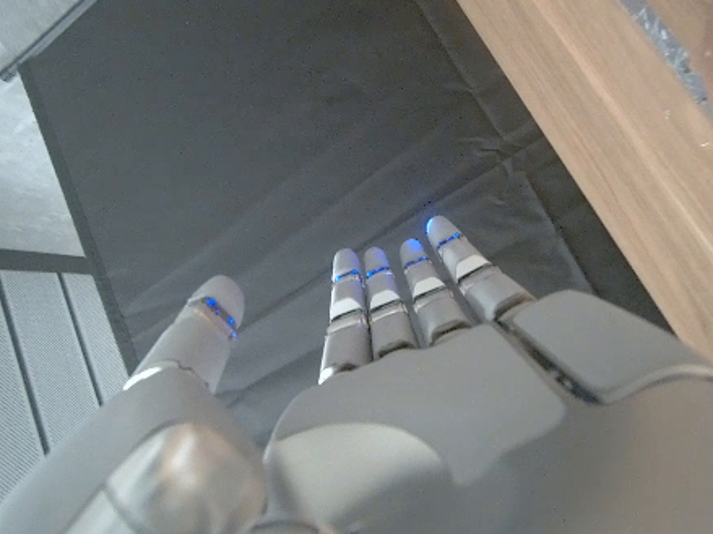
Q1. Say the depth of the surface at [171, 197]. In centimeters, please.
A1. 74 cm

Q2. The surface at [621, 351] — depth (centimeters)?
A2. 6 cm

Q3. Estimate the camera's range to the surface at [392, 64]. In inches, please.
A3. 24 in

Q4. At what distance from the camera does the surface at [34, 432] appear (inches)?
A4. 47 in

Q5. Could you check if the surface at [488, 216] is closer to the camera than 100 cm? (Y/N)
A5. Y

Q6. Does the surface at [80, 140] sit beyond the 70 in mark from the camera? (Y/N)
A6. N

